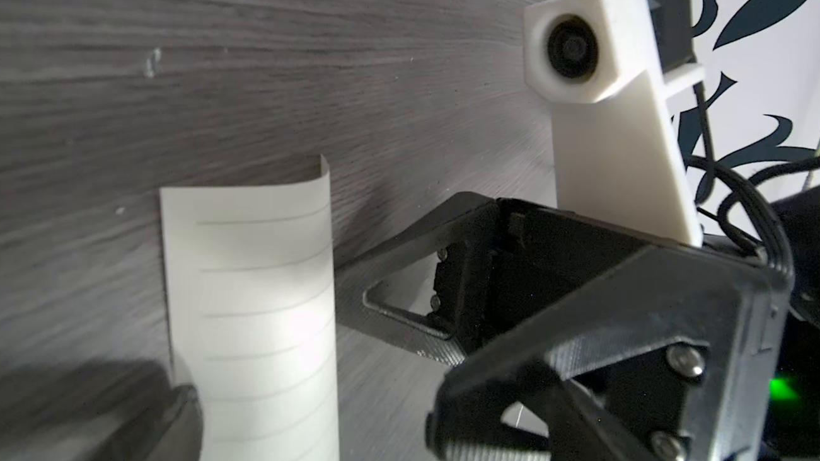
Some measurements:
(1) Tell me how far the end effector's fingertips are from the receipt. (Unit: centimeters)
Solution: 3.1 centimetres
